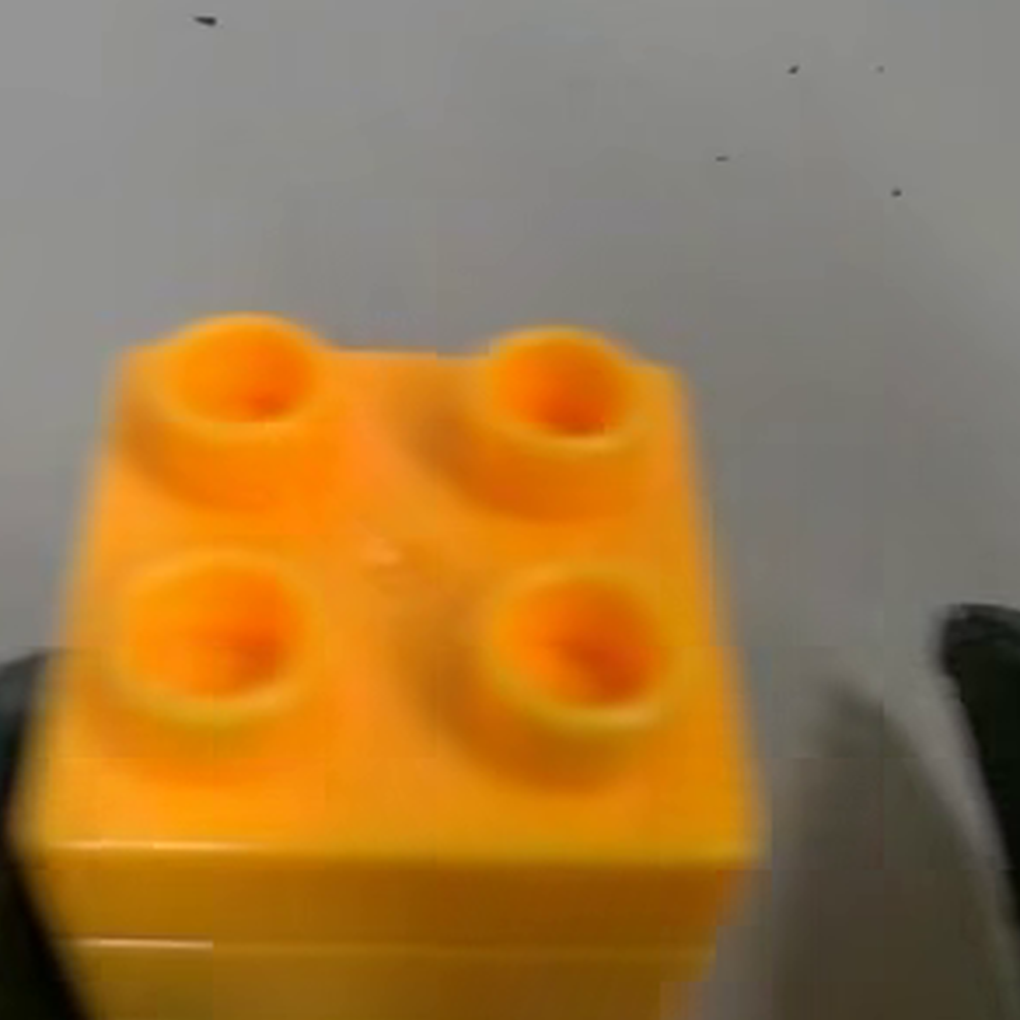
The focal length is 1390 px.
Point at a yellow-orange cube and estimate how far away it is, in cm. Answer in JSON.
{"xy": [385, 819], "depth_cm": 6.3}
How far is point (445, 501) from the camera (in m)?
0.075
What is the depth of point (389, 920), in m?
0.066
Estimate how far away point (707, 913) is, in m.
0.066
